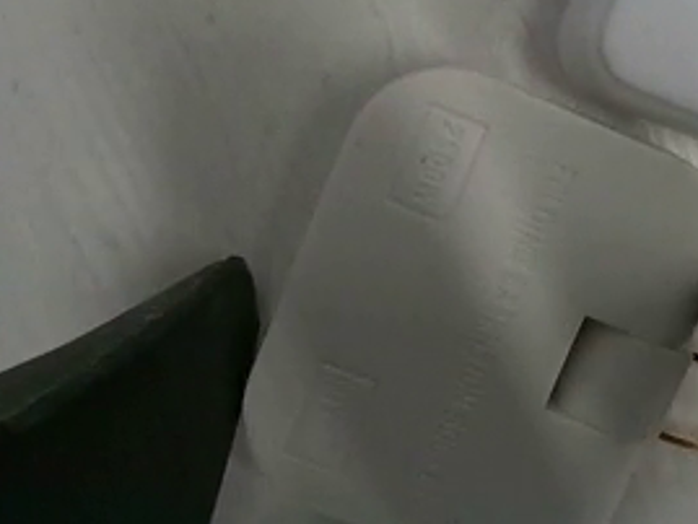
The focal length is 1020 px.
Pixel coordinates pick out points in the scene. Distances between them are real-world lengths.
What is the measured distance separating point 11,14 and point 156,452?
0.070m

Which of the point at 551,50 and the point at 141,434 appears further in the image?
the point at 551,50

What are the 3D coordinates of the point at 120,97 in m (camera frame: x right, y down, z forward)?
(-0.032, -0.024, 0.153)

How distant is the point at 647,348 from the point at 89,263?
0.082 m

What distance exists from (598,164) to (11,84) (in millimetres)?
85

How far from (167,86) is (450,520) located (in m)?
0.074

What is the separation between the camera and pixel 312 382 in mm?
143

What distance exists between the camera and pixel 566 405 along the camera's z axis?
141mm

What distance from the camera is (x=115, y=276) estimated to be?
6.25 inches

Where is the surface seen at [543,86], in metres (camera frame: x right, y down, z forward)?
(0.029, -0.026, 0.147)

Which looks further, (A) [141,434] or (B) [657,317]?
(B) [657,317]

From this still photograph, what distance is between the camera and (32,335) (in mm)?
162

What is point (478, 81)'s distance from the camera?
5.23 inches

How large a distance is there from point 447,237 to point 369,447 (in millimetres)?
31

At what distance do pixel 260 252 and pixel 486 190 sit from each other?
0.038 meters

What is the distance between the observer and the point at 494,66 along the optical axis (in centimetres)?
14.7

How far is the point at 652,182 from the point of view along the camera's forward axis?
134 mm

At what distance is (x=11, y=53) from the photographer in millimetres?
153

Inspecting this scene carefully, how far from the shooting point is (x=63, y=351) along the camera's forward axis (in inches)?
4.50

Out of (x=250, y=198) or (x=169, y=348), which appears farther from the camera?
(x=250, y=198)

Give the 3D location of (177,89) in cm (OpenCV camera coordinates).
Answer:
(-2.4, -2.5, 15.2)
